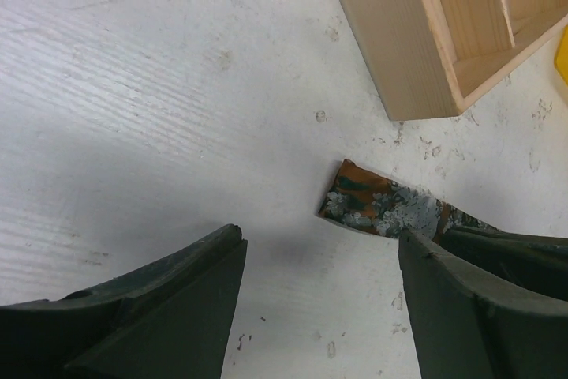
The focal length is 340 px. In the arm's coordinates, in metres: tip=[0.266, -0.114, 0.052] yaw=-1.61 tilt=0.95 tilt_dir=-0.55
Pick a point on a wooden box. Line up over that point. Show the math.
Wooden box: pixel (442, 46)
Where the gripper would land: (276, 218)
Offset right in the image: about 0.062 m
Offset up in the image: about 0.086 m
Image right, in the arm's axes = (cos(yaw), sin(yaw)) = (cos(-1.61), sin(-1.61)) = (-0.039, -0.999)
Image up, in the arm's axes = (-sin(yaw), cos(yaw)) = (0.999, -0.039)
Move = offset right * image right + offset up * image up = 0.062 * (-0.039, -0.999) + 0.086 * (0.999, -0.039) = (0.083, -0.065) m
Goal = tip + move = (0.266, -0.114) + (0.083, -0.065) = (0.349, -0.179) m
Length of the move = sqrt(0.083^2 + (-0.065)^2) = 0.105 m
Lined up before the move (within 0.02 m)? 0.105 >= 0.02, so no
